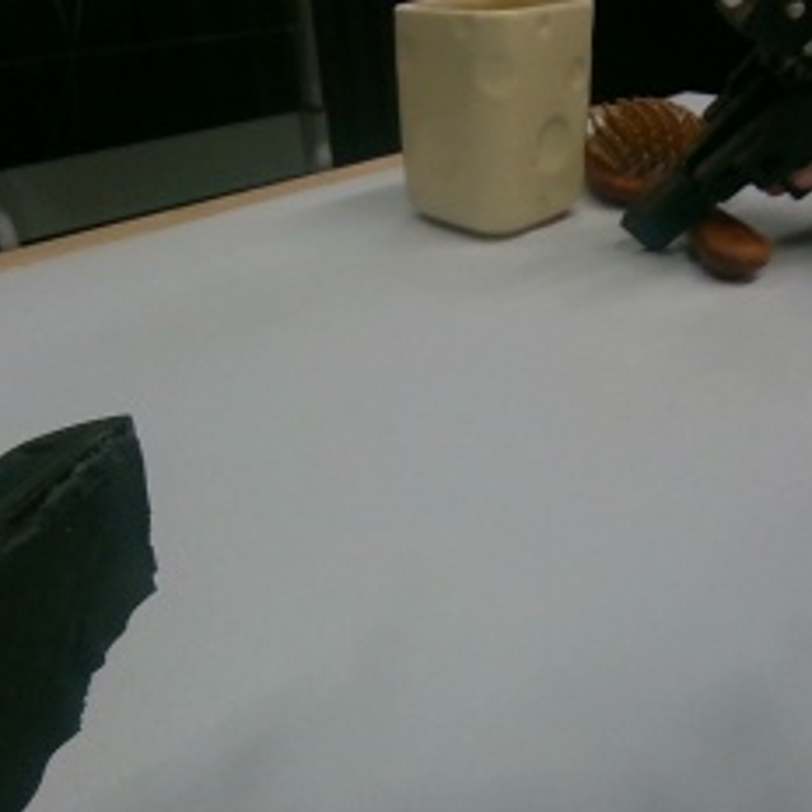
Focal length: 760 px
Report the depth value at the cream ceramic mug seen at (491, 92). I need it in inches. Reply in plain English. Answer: It's 14.4 in away.
